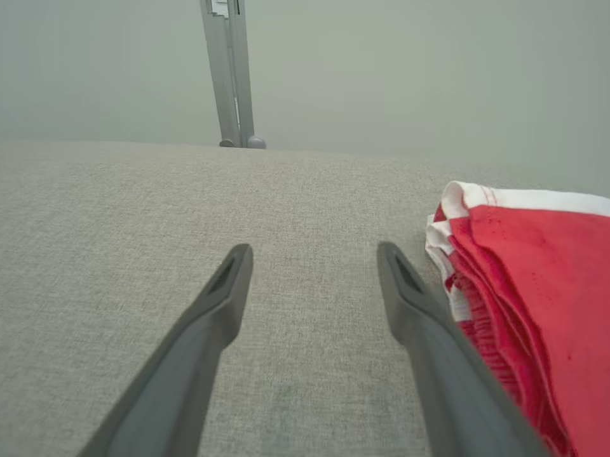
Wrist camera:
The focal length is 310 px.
From the camera's viewpoint, the farther of the spot at pixel (152, 275) and the spot at pixel (293, 185) is the spot at pixel (293, 185).
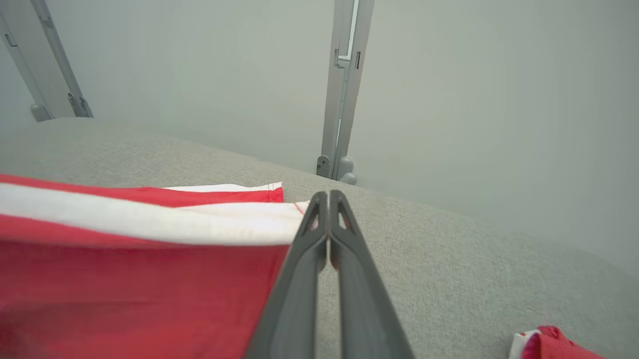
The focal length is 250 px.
From the camera's viewpoint, the farther of the spot at pixel (545, 194) and the spot at pixel (245, 301) is the spot at pixel (545, 194).
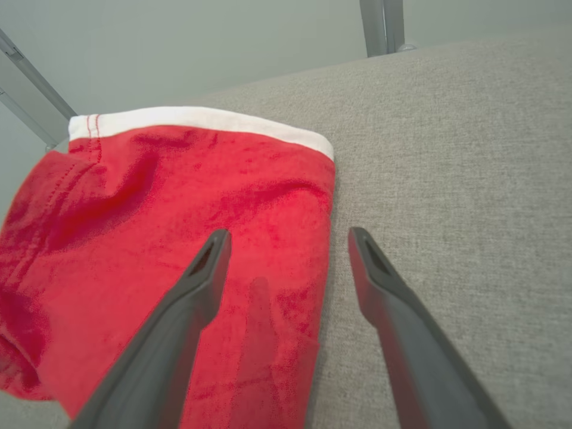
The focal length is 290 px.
From the camera's viewpoint, the farther of the spot at pixel (343, 76) and the spot at pixel (552, 118) is the spot at pixel (343, 76).
